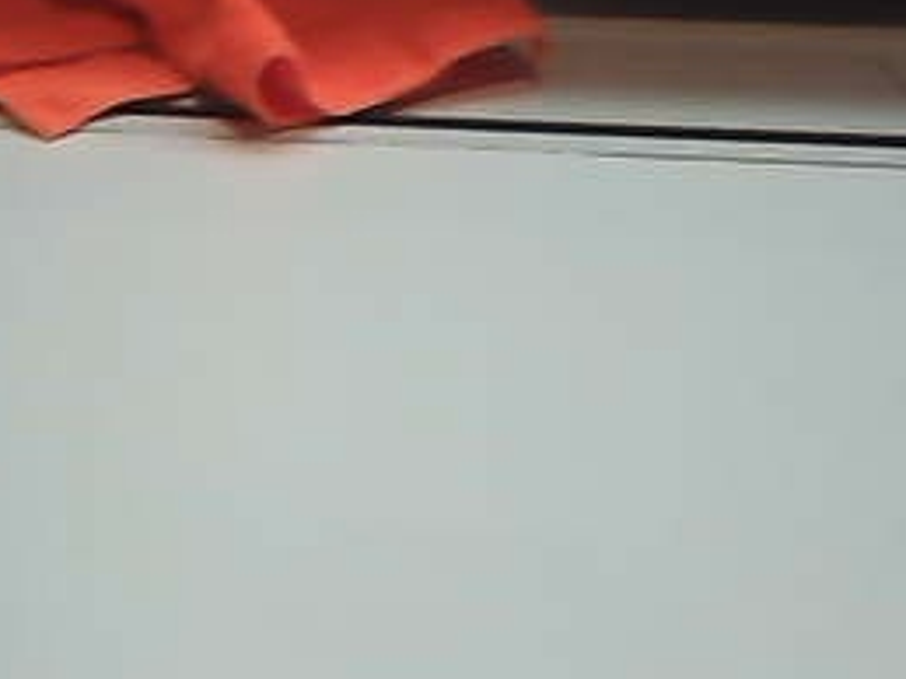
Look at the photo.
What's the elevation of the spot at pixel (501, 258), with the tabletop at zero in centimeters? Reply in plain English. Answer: The spot at pixel (501, 258) is 0.0 cm above the tabletop.
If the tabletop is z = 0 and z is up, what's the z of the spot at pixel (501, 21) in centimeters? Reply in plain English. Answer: Relative to the tabletop, the height of the spot at pixel (501, 21) is 2.3 cm.
